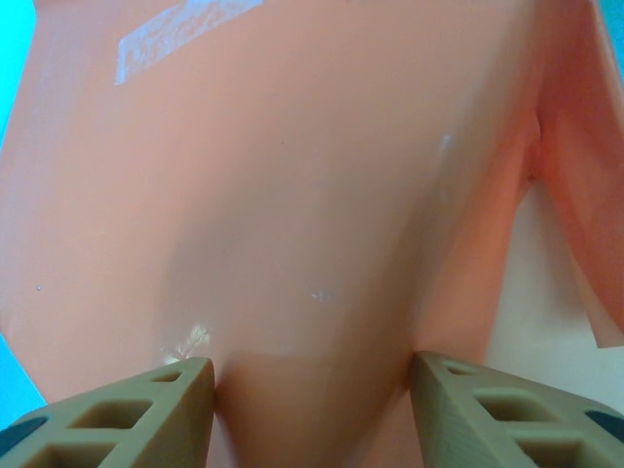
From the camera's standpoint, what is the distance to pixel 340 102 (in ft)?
0.301

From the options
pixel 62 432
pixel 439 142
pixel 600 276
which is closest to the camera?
pixel 62 432

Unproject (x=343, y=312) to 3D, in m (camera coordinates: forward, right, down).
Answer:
(0.081, 0.008, 0.017)

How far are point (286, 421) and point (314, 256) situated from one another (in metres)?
0.037

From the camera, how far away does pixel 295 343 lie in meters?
0.083

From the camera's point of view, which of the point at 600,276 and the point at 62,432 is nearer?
the point at 62,432

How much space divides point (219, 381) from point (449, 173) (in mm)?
73

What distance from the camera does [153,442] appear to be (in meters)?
0.060

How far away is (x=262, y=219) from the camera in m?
0.096

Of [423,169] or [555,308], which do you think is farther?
[555,308]

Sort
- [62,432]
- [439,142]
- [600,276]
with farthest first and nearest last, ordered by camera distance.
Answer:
[600,276] > [439,142] > [62,432]

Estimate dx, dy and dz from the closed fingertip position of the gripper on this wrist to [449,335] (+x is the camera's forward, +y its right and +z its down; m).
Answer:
(0.002, 0.035, -0.008)

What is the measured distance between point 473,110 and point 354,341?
0.055 meters

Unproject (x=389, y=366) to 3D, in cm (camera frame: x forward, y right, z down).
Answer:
(8.5, 1.8, 3.0)

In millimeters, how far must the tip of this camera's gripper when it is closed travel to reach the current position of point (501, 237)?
59

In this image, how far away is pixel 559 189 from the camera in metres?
0.108

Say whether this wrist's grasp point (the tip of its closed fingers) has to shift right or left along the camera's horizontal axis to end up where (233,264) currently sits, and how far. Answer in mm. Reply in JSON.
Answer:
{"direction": "left", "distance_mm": 20}

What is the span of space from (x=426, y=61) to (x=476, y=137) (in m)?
0.021

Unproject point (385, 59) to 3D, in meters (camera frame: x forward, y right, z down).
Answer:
(0.089, 0.018, -0.040)

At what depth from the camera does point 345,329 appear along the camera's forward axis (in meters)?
0.081

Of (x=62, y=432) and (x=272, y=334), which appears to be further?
(x=272, y=334)

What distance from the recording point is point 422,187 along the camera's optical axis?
8.1 cm

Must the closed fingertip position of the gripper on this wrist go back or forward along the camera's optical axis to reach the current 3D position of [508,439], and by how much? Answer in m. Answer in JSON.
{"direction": "back", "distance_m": 0.037}

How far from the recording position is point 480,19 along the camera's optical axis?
82 millimetres

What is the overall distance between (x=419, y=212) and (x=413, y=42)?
0.040 metres

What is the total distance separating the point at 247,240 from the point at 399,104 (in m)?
0.049

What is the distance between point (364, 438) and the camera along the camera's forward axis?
0.085 m
